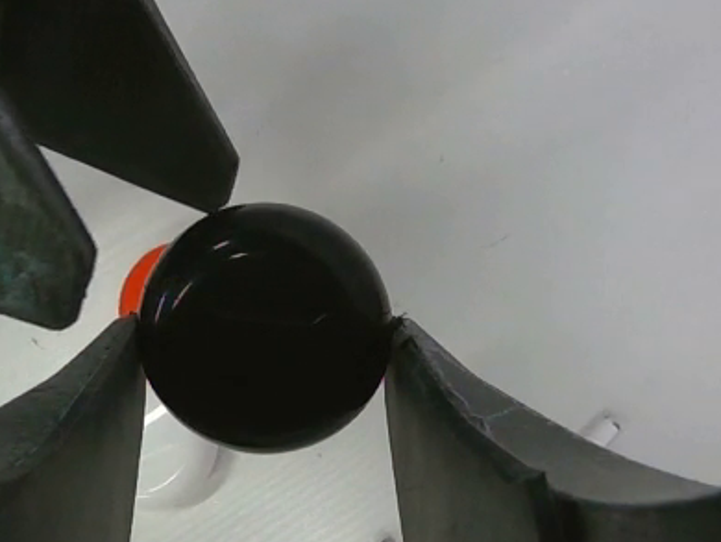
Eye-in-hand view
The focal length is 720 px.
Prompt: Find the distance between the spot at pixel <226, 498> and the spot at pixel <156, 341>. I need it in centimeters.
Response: Approx. 15.1cm

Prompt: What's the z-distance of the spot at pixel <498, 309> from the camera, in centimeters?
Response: Approx. 26.9cm

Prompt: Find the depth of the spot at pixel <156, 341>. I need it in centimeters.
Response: Approx. 13.1cm

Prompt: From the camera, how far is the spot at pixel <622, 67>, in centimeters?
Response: Approx. 28.4cm

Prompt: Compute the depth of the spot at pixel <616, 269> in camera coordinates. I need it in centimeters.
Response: Approx. 26.8cm

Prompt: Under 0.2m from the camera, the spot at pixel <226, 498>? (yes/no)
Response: No

